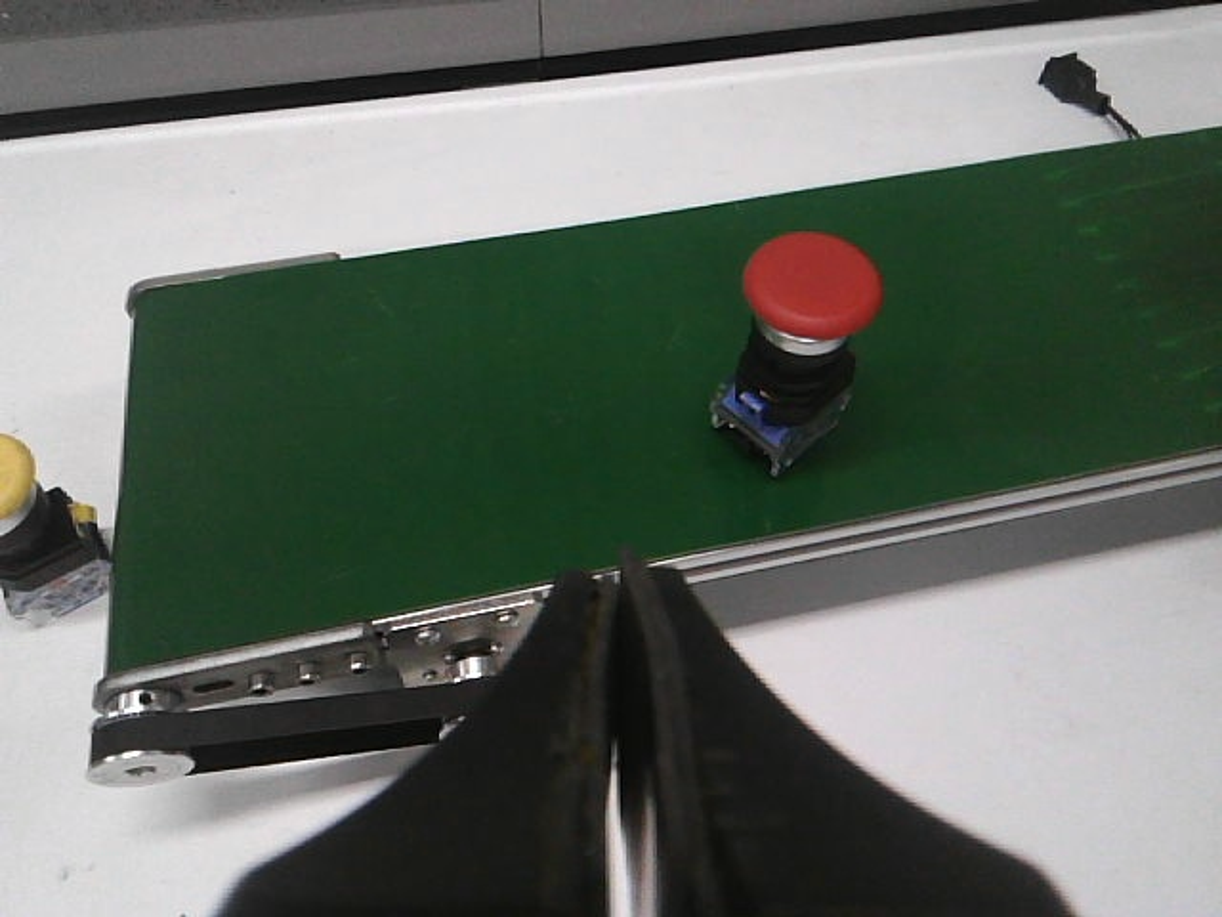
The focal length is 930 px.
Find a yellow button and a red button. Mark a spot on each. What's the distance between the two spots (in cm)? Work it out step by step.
Yellow button: at (14, 457), depth ≈ 31.1 cm
Red button: at (812, 285), depth ≈ 25.2 cm
Gap across the image ≈ 25.5 cm
Depth gap = 31.1 − 25.2 = 5.9 cm
Straight-line distance = √(gap across the image² + depth gap²) = √(25.5² + 5.9²) = 26.2 cm
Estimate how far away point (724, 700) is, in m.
0.081
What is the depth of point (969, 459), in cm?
31.6
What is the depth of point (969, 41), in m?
0.559
